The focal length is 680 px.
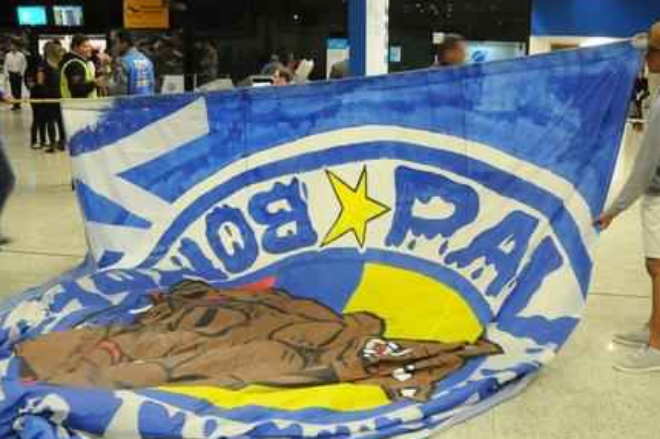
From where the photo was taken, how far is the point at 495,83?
3000 millimetres

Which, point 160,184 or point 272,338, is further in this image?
point 160,184

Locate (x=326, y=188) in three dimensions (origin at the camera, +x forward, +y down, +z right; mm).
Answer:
(3318, -153, -18)

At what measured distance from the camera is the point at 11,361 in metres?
2.87

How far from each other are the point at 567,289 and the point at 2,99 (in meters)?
4.05

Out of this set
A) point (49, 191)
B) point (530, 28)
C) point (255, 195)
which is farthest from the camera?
point (530, 28)

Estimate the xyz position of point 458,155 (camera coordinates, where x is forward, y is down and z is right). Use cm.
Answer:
(307, -29, 58)

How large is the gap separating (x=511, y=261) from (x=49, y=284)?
237 centimetres

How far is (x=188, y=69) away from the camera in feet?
57.8

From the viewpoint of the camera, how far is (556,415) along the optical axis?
2.62 metres

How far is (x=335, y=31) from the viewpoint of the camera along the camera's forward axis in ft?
55.8

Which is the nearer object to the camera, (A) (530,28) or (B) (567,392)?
(B) (567,392)

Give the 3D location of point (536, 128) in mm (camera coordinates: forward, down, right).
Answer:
(2951, -399, 902)

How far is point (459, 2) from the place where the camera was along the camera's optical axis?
16.4m

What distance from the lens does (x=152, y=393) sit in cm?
256

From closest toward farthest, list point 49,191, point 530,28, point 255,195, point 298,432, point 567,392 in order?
point 298,432 < point 567,392 < point 255,195 < point 49,191 < point 530,28

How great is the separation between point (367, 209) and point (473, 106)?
2.24 feet

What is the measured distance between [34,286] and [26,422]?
1830mm

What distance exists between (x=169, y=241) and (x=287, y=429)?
1602mm

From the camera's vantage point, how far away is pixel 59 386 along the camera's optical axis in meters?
2.61

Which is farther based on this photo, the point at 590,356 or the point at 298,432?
the point at 590,356

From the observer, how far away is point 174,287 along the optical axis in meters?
3.49

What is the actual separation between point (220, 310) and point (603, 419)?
5.55 ft
